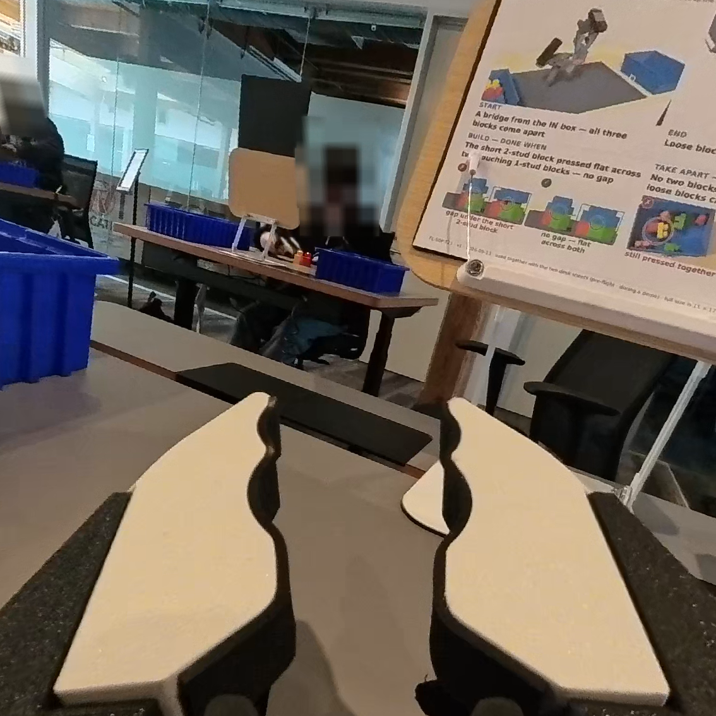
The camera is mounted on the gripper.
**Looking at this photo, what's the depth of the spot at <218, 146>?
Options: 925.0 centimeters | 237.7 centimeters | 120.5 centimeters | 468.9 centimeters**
468.9 centimeters

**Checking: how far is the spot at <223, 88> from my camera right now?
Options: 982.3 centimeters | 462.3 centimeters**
462.3 centimeters

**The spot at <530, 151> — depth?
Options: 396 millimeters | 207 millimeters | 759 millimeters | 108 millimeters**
396 millimeters

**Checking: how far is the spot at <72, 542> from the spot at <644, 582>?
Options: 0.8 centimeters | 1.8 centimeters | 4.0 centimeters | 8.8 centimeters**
8.8 centimeters

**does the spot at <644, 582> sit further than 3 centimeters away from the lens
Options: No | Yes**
Yes

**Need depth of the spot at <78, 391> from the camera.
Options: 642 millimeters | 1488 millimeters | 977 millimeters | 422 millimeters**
422 millimeters

